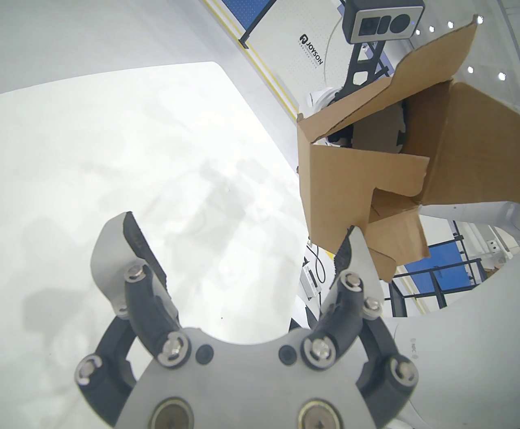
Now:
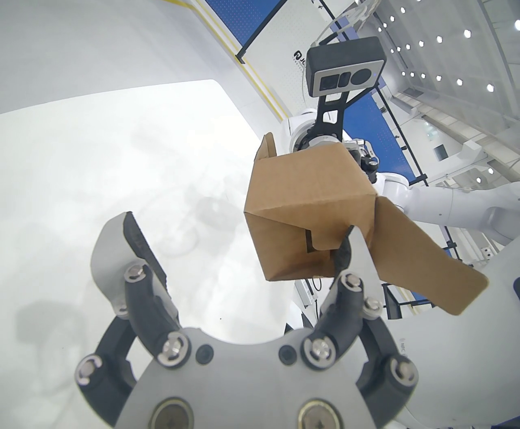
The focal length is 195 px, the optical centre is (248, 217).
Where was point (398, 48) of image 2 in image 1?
hidden
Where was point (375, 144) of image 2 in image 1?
hidden
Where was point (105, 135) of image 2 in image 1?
[97, 120]
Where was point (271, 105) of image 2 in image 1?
[275, 92]
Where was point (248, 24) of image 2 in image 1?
[252, 7]
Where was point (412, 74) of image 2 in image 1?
hidden
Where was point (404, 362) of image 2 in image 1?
on the gripper
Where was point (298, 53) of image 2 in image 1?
[304, 36]
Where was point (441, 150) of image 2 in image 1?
hidden
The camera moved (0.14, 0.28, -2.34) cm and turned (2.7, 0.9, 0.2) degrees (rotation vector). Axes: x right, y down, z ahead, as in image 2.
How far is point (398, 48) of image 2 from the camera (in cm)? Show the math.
Match in image 1: hidden, so can't triangulate
Depth by eye ≈ 448.7 cm
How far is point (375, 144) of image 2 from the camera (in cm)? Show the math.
Match in image 1: hidden, so can't triangulate
Depth by eye ≈ 262.4 cm
